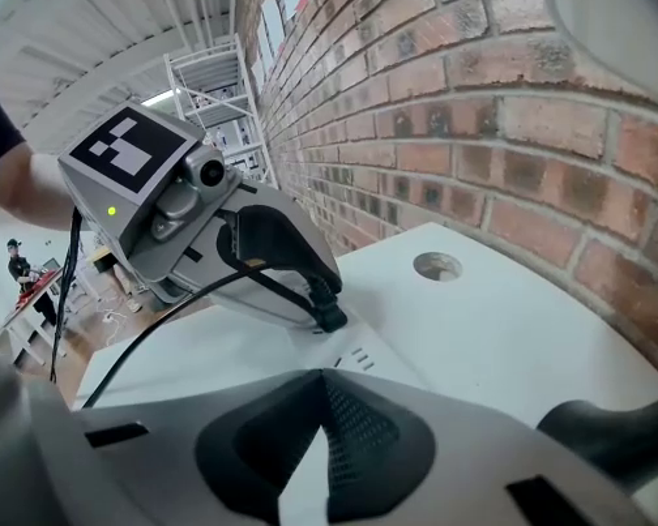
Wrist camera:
Operator: What is the Euclidean distance between the point at [302, 166] and the point at [300, 90]?
a: 0.352 m b: 0.684 m c: 1.330 m d: 0.181 m
Robot: a
Operator: The point at [495, 260] or the point at [473, 342], which one's closer?
a: the point at [495, 260] b: the point at [473, 342]
Robot: b
Operator: What's the straight distance from the point at [389, 205] over to the point at [495, 260]?
a: 0.860 m b: 0.135 m c: 0.464 m d: 0.250 m
Robot: d
Operator: The point at [300, 90] nearer to the lens than the point at [464, 175]?
a: Yes b: No
Robot: b
Operator: Pick the nearer of the point at [388, 325] and the point at [302, 166].
a: the point at [388, 325] b: the point at [302, 166]
Robot: a
